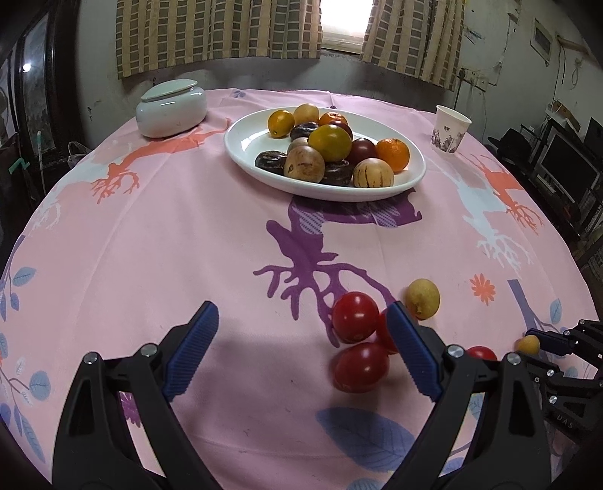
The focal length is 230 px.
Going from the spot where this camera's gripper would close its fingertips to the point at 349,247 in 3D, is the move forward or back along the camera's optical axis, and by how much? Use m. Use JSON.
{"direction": "forward", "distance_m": 0.057}

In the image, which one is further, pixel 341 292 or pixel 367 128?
pixel 367 128

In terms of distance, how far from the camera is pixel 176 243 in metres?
0.175

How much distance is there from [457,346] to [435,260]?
0.135 meters

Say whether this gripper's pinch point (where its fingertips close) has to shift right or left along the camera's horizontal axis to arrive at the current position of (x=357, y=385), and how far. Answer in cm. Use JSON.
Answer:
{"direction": "right", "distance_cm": 2.9}

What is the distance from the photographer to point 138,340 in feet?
0.383

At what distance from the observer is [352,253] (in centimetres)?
18.3

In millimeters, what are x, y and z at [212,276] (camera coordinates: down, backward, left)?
(27, -159, 65)

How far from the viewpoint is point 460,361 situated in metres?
0.060

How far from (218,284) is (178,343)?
82 millimetres

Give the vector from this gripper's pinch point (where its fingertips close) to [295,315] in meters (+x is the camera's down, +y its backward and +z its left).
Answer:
(0.015, -0.015, 0.004)

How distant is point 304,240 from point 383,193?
0.265 ft

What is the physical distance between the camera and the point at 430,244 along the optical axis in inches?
7.80

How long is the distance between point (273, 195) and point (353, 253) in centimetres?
9.5

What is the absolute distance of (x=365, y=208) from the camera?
0.223 meters

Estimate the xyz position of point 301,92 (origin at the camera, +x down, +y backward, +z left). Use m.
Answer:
(-0.369, -0.501, 0.000)

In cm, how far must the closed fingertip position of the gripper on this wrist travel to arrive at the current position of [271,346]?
3.6

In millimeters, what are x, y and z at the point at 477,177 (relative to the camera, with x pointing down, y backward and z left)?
(-107, -309, -308)

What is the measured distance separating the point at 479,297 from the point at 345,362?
0.148m

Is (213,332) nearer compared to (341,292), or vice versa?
(213,332)

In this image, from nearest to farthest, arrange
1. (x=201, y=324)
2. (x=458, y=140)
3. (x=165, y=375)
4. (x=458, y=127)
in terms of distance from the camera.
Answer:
1. (x=165, y=375)
2. (x=201, y=324)
3. (x=458, y=127)
4. (x=458, y=140)

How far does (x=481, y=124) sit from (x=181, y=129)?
4.746ft

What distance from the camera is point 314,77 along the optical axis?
2.715 feet

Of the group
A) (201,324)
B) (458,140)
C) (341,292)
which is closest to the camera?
(201,324)

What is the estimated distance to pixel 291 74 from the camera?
0.816 metres

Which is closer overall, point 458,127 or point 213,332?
point 213,332

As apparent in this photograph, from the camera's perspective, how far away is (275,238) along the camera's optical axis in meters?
0.187
